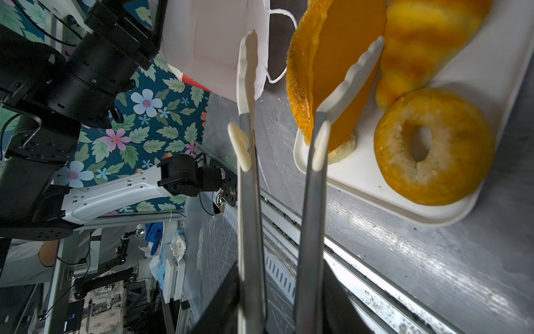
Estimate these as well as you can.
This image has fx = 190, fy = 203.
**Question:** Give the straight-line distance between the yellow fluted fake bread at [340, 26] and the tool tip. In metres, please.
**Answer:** roughly 0.194 metres

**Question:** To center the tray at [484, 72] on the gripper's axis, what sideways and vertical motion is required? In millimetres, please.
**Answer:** right by 180 millimetres and up by 80 millimetres

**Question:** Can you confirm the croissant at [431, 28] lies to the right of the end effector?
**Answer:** yep

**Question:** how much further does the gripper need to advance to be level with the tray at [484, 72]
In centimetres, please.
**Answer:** roughly 11.3 centimetres

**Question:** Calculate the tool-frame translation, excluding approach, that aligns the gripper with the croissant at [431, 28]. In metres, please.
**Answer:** right by 0.134 metres and up by 0.111 metres

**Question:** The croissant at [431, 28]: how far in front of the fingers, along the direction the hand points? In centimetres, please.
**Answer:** roughly 13.0 centimetres

